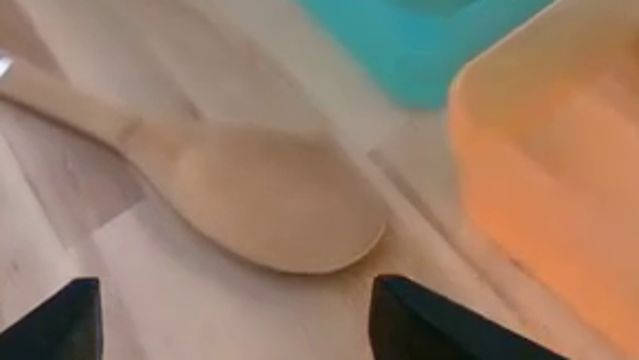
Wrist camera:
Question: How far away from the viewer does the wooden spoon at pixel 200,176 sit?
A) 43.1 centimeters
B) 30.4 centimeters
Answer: B

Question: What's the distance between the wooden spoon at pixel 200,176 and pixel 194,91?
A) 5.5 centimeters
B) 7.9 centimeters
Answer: A

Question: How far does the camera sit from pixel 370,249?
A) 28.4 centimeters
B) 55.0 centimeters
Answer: A

